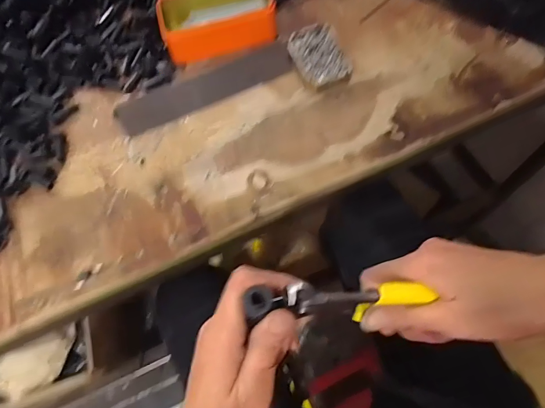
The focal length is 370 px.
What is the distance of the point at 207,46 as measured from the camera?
48.9 cm

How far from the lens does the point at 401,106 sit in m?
0.433

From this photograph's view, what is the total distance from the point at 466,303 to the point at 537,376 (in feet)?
2.055

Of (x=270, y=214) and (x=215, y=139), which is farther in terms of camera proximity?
(x=215, y=139)

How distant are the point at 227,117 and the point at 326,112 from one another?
119 mm

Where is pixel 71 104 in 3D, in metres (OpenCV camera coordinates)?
(-0.253, -0.125, 0.469)

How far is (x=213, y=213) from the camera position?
403mm

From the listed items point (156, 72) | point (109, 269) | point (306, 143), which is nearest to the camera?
point (109, 269)

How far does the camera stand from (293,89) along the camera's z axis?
0.461 m

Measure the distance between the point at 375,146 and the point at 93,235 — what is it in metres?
0.325

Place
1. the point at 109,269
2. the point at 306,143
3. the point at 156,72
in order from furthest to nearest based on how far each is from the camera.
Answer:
the point at 156,72, the point at 306,143, the point at 109,269

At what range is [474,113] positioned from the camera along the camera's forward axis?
1.359 feet

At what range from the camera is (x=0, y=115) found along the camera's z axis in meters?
0.454

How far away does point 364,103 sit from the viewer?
444 mm

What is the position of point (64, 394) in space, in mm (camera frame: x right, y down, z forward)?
(-491, 449, 879)

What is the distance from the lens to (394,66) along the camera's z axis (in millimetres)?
460

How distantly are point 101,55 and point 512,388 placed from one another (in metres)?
0.639

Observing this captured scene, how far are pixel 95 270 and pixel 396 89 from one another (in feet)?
1.297

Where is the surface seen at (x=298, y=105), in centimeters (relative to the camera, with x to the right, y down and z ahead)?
(3.1, -12.0, 45.1)

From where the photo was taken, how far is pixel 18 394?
0.805 meters

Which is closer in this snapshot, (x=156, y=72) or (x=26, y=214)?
(x=26, y=214)

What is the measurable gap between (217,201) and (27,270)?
21.2 centimetres

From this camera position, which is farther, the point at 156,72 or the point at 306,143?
the point at 156,72
